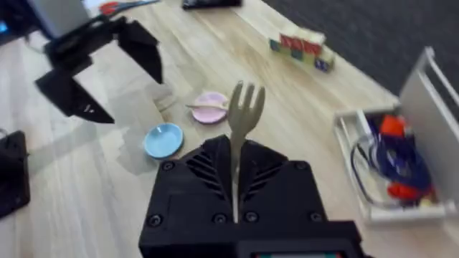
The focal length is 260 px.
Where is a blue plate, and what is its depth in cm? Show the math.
Position in the image: (163, 140)
Edge pixels: (149, 154), (177, 126)
Span in the image = √((177 − 149)² + (154 − 126)²) = 40 px
True span ≈ 7.8 cm
Distance from the camera = focal length × true span ÷ span in the image = 260 × 7.8 ÷ 40 = 50.7 cm
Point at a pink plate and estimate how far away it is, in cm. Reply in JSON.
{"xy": [208, 115], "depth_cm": 54.5}
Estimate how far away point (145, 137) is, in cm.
54.2
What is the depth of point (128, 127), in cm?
56.4
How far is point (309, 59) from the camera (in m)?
0.577
